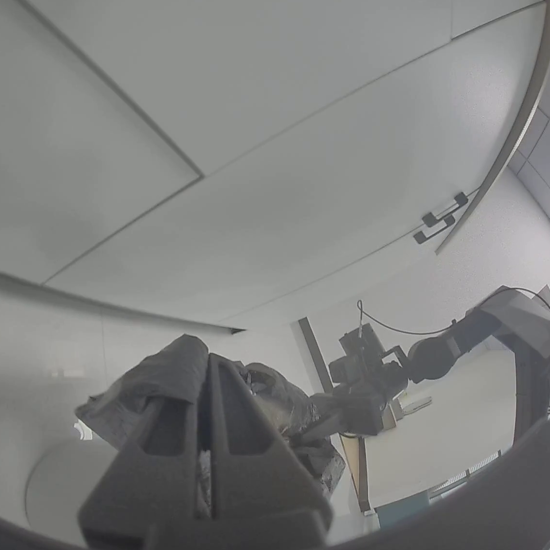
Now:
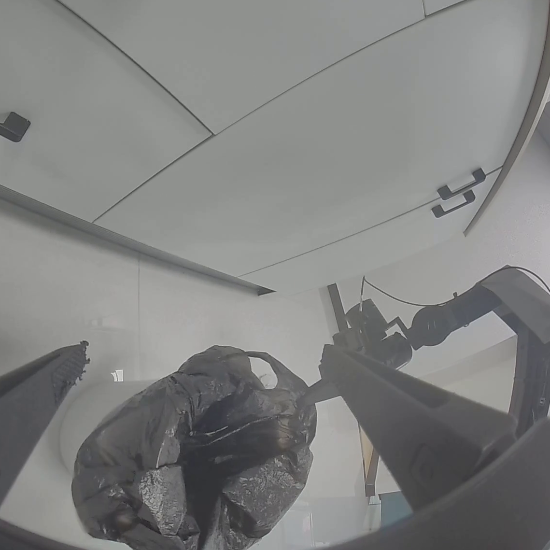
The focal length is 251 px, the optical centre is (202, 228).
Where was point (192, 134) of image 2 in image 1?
[178, 177]
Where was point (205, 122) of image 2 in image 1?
[195, 162]
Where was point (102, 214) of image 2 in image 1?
[60, 270]
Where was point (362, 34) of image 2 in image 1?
[393, 55]
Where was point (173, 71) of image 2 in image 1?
[157, 87]
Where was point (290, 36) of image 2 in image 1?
[319, 49]
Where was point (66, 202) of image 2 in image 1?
[8, 262]
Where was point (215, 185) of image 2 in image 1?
[199, 237]
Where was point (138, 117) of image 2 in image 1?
[102, 154]
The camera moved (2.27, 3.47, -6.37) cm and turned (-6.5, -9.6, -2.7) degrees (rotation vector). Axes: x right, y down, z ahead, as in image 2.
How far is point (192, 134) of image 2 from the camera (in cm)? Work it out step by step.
Match in image 1: (178, 177)
Lens distortion: small
Without the rotation = (178, 177) rotated by (6.5, 9.6, 2.7) degrees = (223, 146)
Parallax in x = 223 - 192 = 31 px
Pixels from centre = 223 - 202 = 21 px
Depth = (focal length × move right - pixels from centre × move ahead) / parallax = (251 × 2.27 - 21 × (-6.37)) / 31 = (569.77 - (-133.77)) / 31 = 703.54 / 31 = 22.7 cm
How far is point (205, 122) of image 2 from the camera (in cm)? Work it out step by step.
Match in image 1: (195, 162)
Lens distortion: small
Without the rotation = (195, 162) rotated by (6.5, 9.6, 2.7) degrees = (242, 130)
Parallax in x = 242 - 205 = 37 px
Pixels from centre = 242 - 202 = 40 px
Depth = (focal length × move right - pixels from centre × move ahead) / parallax = (251 × 2.27 - 40 × (-6.37)) / 37 = (569.77 - (-254.8)) / 37 = 824.57 / 37 = 22.3 cm
